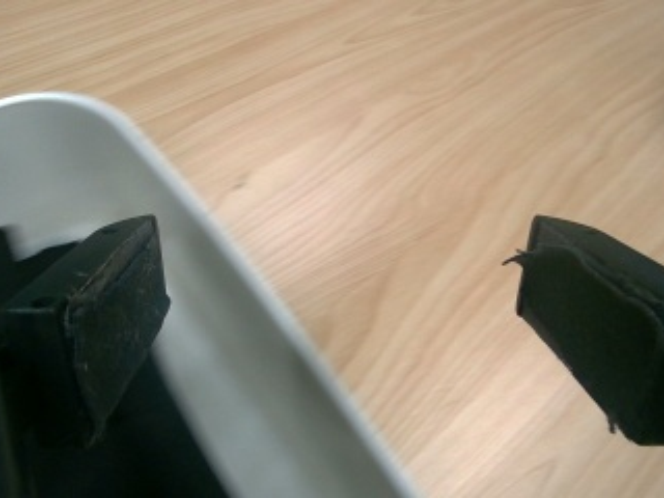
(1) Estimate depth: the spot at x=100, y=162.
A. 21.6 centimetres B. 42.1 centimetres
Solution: A
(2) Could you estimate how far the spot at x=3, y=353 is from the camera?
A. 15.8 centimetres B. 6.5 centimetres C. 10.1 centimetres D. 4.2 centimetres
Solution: B
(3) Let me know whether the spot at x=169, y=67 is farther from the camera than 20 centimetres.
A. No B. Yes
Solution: B
